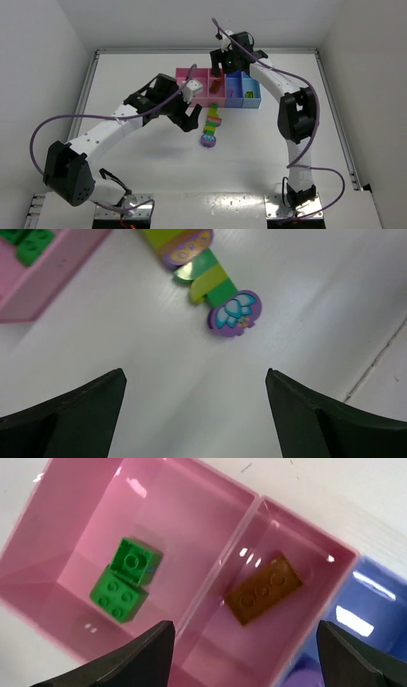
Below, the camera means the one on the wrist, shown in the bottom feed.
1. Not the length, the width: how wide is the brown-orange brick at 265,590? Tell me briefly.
Maybe 3.0 centimeters.
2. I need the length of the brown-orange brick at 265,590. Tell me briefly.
I'd guess 6.3 centimeters.
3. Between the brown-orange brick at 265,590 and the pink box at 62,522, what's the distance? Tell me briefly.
They're about 18.4 centimeters apart.
